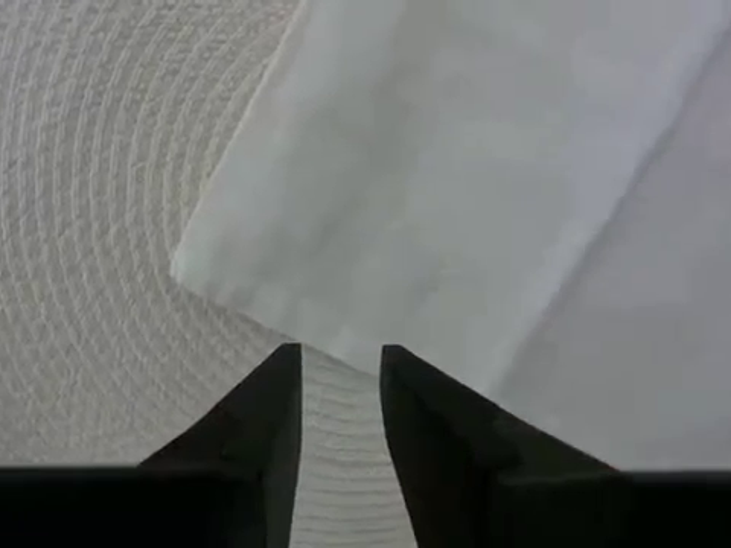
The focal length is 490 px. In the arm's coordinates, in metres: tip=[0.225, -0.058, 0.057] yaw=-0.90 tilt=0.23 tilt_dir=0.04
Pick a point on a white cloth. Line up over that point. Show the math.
White cloth: pixel (456, 122)
Where the gripper would land: (303, 306)
Error right in the picture ≈ 0.049 m
Error up in the picture ≈ 0.060 m
Picture right, in the arm's axes = (cos(yaw), sin(yaw)) = (cos(-0.90), sin(-0.90)) = (0.622, -0.783)
Picture up, in the arm's axes = (-sin(yaw), cos(yaw)) = (0.783, 0.622)
Move = error right * picture right + error up * picture up = 0.049 * (0.622, -0.783) + 0.060 * (0.783, 0.622) = (0.077, -0.001) m
Goal = tip + move = (0.225, -0.058) + (0.077, -0.001) = (0.302, -0.059) m
Length of the move = sqrt(0.077^2 + (-0.001)^2) = 0.077 m
Already lined up (within 0.02 m)? 0.077 >= 0.02, so no
